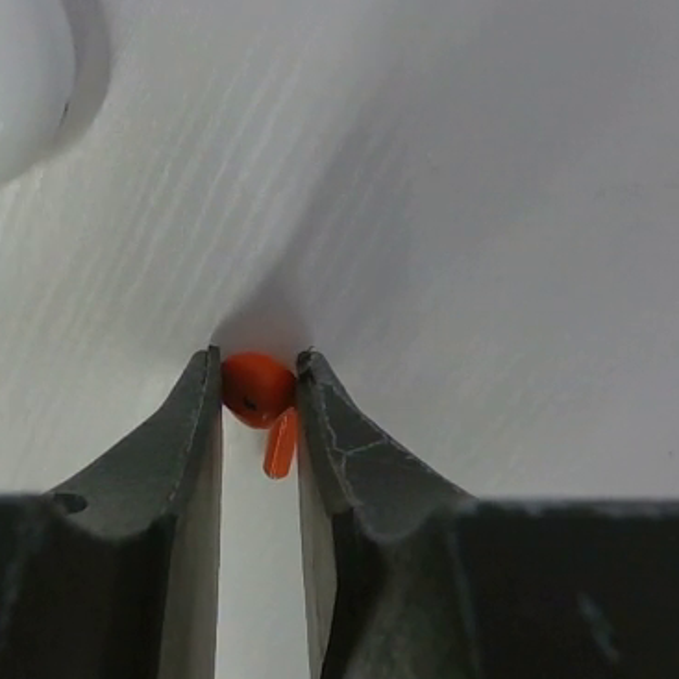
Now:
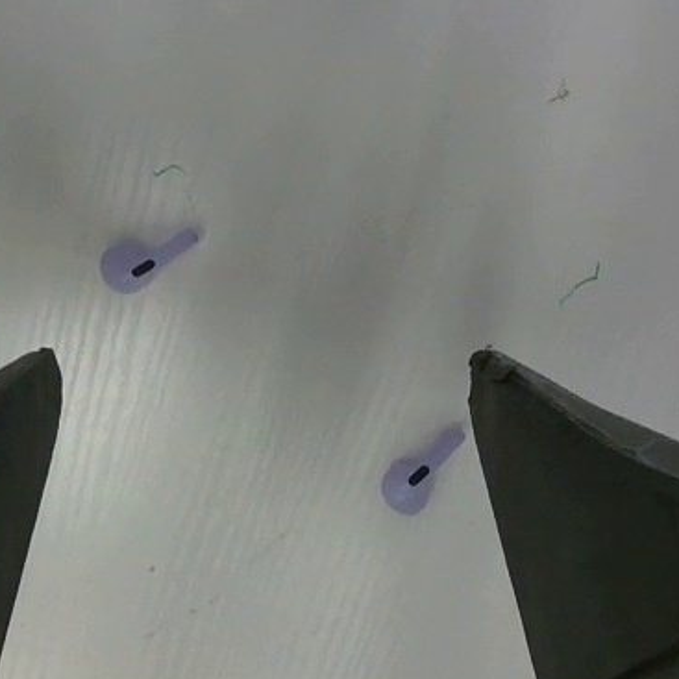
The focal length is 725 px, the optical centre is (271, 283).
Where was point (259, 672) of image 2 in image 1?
out of view
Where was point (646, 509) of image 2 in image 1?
on the gripper
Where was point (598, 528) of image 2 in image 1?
on the gripper
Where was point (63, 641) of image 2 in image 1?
out of view
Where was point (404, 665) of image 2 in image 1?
out of view
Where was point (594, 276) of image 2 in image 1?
out of view
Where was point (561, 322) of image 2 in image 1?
out of view
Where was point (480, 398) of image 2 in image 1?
on the gripper
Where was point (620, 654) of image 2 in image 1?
on the gripper
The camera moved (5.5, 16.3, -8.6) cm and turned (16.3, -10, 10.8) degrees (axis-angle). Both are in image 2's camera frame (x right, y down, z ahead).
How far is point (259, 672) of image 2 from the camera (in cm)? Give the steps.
Match in image 1: out of view, so can't triangulate
Depth by eye ~ 24.9 cm
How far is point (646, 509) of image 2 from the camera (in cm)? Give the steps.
Match in image 1: it moves with the camera, so can't triangulate
Depth by eye ~ 8.0 cm
